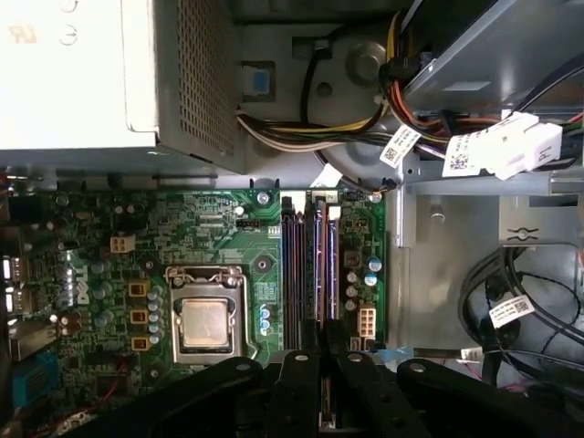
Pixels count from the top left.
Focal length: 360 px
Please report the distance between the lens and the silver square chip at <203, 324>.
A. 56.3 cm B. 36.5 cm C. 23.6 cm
C. 23.6 cm
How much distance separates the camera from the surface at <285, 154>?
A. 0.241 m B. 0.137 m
A. 0.241 m
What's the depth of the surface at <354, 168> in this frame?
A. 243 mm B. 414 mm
A. 243 mm
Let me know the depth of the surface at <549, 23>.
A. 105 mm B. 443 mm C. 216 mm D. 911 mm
A. 105 mm
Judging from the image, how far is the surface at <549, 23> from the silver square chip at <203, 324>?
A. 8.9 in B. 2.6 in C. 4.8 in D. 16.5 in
A. 8.9 in
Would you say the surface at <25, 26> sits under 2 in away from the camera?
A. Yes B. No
B. No
